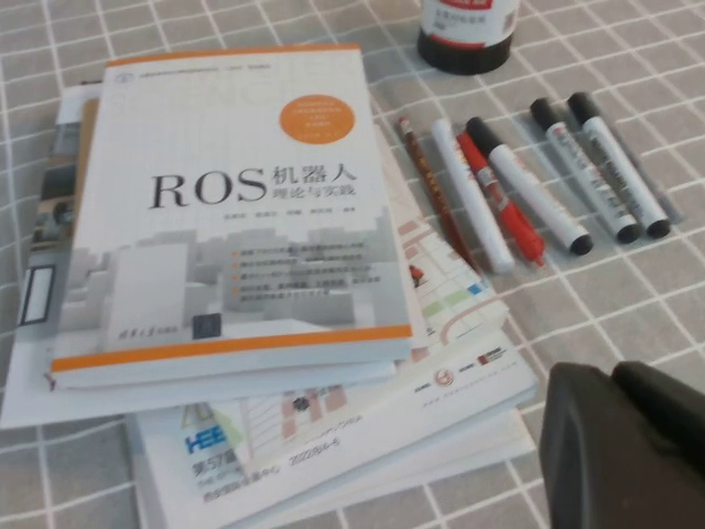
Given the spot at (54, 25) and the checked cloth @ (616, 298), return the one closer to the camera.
The checked cloth @ (616, 298).

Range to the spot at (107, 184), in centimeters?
42.4 cm.

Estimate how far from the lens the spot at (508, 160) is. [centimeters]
48.8 cm.

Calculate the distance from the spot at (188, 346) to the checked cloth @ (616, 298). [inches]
10.6 in.

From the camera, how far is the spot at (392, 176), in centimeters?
48.2 cm.

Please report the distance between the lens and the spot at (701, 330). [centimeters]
41.5 cm.

